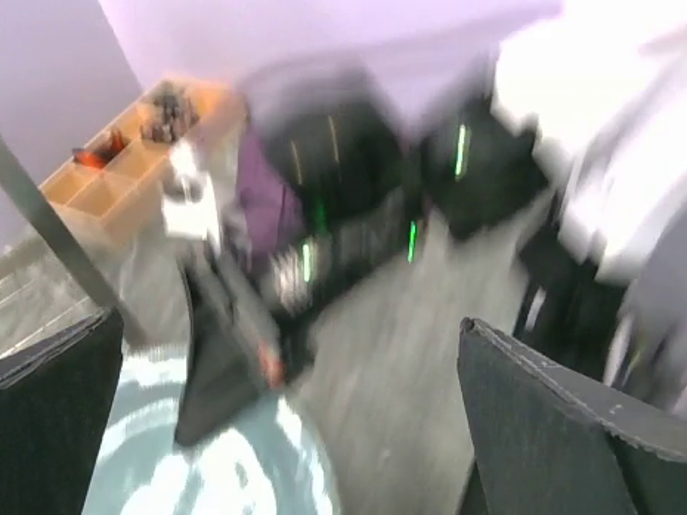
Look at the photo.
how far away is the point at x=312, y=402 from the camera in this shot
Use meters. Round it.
About 0.56 m

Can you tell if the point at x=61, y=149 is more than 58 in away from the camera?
No

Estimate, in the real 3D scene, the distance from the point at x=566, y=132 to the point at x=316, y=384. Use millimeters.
About 348 mm

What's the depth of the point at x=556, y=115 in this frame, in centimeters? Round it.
About 32 cm

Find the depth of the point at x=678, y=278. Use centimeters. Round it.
About 58 cm

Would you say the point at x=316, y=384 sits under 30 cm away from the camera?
No

